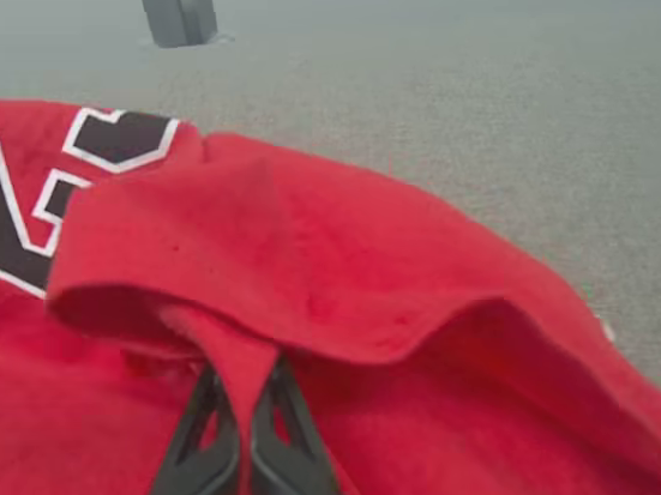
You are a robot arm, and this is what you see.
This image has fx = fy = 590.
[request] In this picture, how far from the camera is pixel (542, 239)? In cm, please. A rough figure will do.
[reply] 20 centimeters
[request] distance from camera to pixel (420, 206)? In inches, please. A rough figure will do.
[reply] 6 inches
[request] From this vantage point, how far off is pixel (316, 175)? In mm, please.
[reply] 163 millimeters
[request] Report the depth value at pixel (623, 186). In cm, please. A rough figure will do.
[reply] 22 centimeters
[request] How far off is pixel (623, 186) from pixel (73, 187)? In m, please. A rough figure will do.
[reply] 0.18 meters
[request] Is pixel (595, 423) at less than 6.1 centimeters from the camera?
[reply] nope
